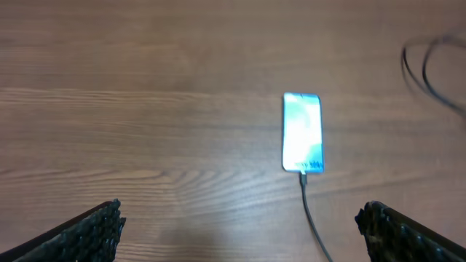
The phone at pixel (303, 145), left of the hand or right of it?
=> right
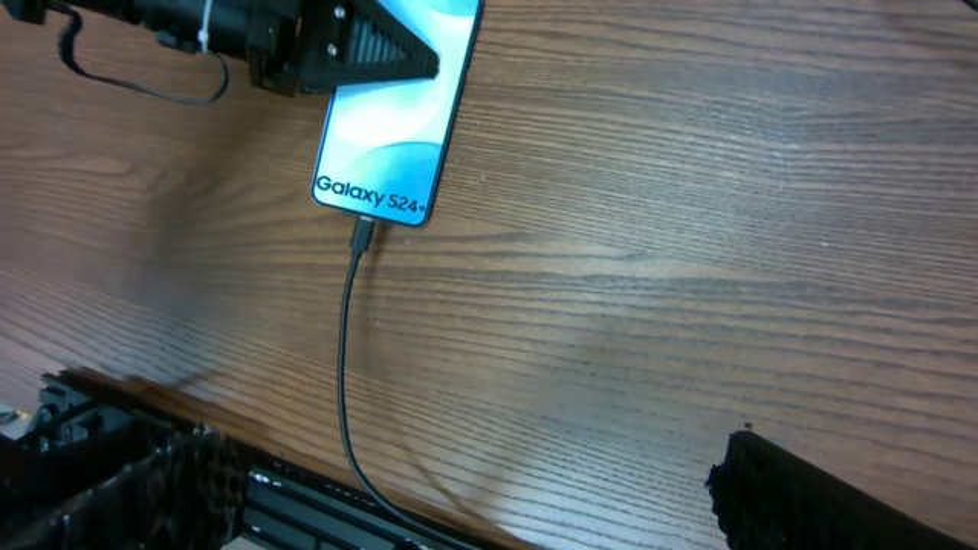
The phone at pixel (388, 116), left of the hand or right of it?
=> left
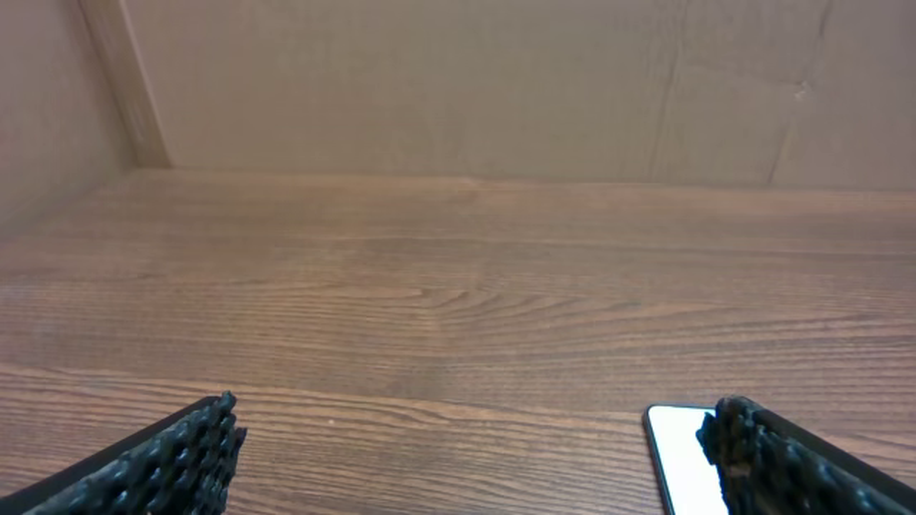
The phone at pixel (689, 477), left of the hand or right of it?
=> right
